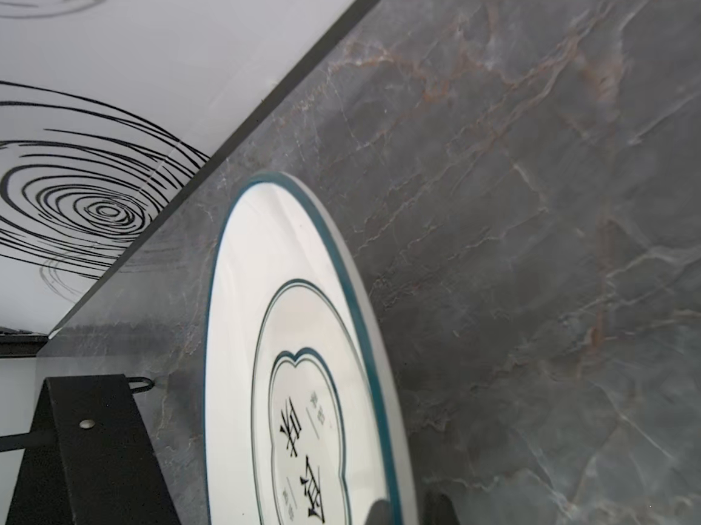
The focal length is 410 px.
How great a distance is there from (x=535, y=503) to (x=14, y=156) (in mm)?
457

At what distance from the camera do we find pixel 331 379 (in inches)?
5.71

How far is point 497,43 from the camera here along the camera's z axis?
6.44 inches

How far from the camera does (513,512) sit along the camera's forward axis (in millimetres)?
133

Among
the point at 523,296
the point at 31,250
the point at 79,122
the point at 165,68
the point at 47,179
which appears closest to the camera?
the point at 523,296

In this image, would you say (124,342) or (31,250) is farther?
(31,250)

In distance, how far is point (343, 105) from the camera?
0.763 feet

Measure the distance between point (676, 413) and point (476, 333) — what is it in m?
0.068

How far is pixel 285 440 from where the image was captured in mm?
181

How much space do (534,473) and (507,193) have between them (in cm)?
9.5

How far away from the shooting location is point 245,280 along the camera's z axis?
20.1cm

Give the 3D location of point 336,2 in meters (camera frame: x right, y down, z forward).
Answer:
(-0.006, -0.151, 0.268)

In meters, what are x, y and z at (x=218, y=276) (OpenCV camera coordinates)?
(-0.065, 0.007, 0.218)

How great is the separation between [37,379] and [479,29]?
0.781 metres

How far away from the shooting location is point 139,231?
1.653 feet

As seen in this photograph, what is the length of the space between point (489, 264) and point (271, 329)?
0.326 ft

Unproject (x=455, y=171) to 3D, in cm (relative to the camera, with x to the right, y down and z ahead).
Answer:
(4.5, -3.6, 17.0)

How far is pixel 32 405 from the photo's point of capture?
740 millimetres

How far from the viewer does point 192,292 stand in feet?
1.119

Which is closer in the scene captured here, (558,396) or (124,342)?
(558,396)

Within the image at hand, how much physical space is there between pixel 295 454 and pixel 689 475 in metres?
0.140

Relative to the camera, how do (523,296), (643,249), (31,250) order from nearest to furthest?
(643,249), (523,296), (31,250)

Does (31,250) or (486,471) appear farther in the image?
(31,250)
